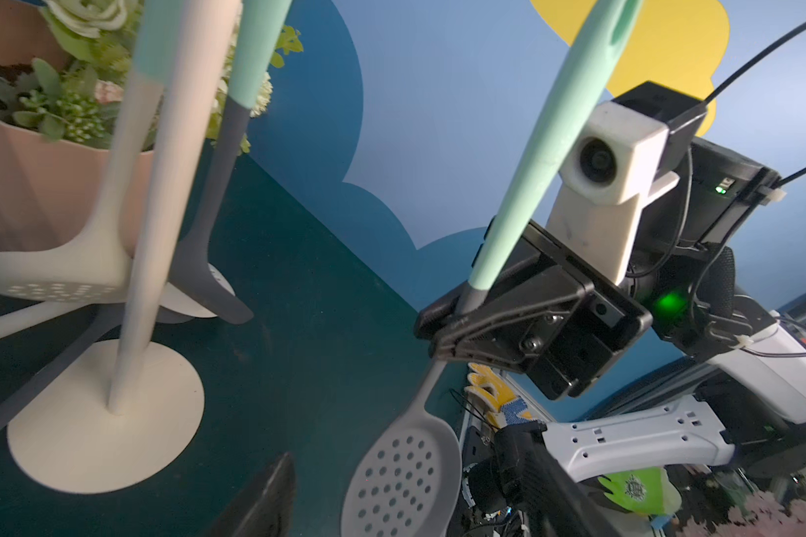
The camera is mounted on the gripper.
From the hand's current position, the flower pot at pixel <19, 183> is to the left.
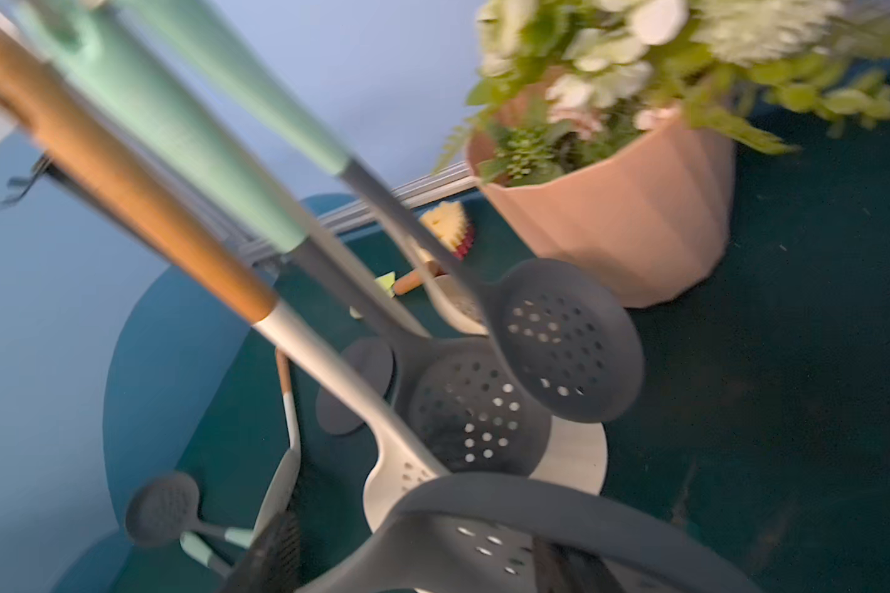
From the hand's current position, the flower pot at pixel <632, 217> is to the right.
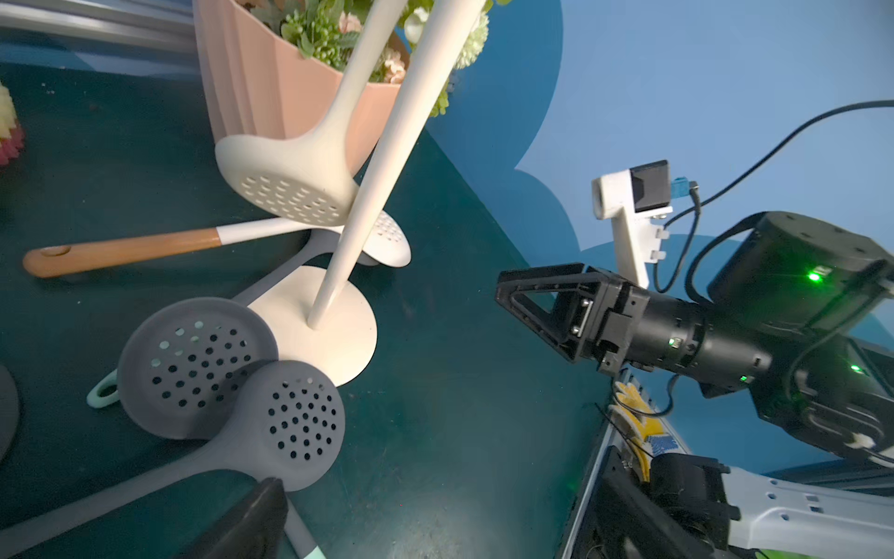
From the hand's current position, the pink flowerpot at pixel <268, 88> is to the left.
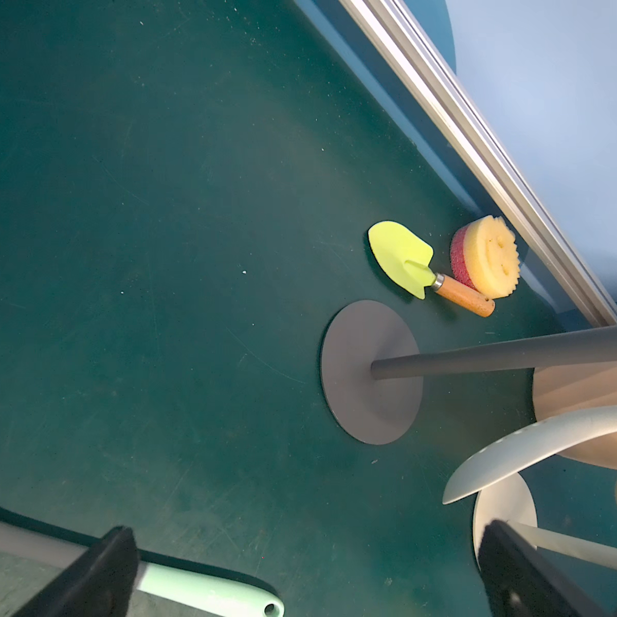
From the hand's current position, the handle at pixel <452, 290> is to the right.
